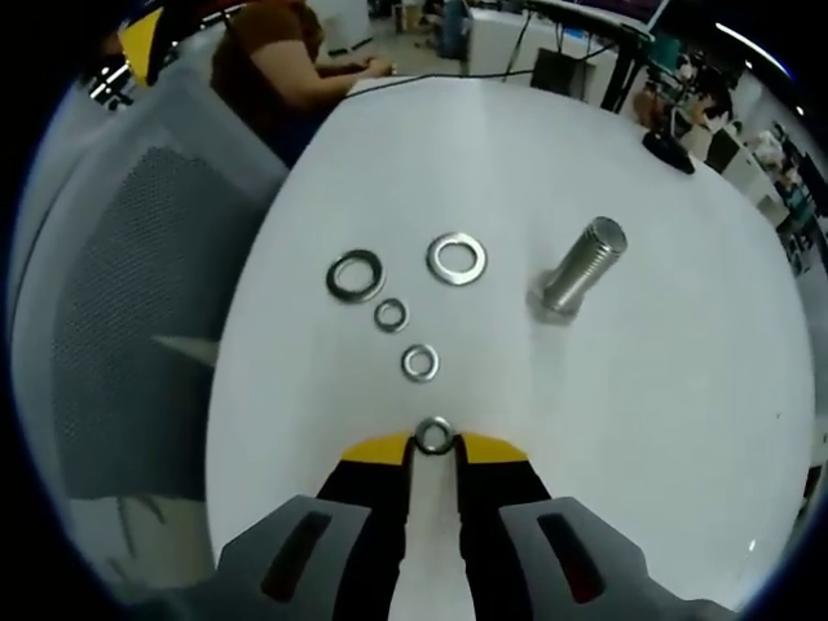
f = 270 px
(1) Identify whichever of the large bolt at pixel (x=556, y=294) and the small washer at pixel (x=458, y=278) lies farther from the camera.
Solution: My answer is the small washer.
